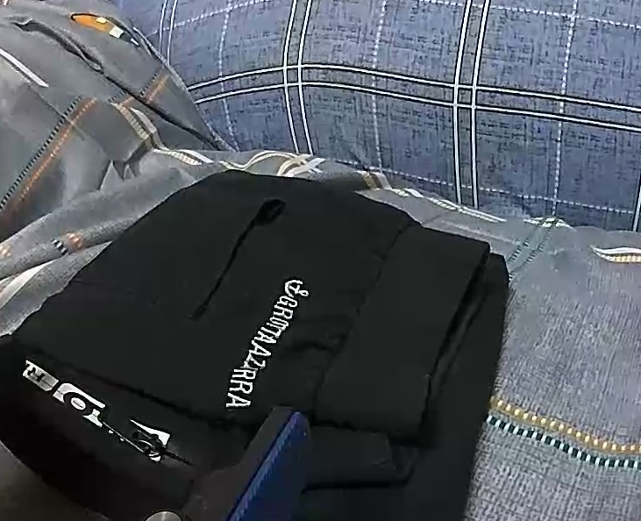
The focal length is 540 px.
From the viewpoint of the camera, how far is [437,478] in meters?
0.165

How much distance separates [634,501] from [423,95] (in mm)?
342

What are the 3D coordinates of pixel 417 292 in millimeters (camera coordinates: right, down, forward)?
(40, 13, 221)

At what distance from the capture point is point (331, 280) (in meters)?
0.217

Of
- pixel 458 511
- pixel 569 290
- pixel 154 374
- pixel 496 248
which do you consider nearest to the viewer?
pixel 458 511

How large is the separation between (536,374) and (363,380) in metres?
0.090

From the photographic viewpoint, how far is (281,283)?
0.214 metres

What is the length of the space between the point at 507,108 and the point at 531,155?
0.043m

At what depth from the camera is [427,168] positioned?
1.453 feet

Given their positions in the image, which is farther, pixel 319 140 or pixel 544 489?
pixel 319 140

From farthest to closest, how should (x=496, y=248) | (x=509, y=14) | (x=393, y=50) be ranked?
(x=393, y=50) > (x=509, y=14) > (x=496, y=248)

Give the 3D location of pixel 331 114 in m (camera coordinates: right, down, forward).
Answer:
(0.006, -0.124, 0.455)

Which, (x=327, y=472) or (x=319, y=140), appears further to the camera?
(x=319, y=140)

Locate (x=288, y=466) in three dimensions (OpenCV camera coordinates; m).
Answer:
(-0.008, 0.040, 0.103)

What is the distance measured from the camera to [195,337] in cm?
19.2

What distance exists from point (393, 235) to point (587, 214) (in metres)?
0.247

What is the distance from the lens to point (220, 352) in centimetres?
18.7

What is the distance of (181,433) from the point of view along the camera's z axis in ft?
0.552

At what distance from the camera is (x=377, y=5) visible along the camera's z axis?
16.38 inches

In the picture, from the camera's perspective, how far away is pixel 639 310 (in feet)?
0.825

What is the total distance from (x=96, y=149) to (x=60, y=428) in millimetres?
307

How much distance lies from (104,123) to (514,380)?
376 millimetres

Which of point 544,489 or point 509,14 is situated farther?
point 509,14
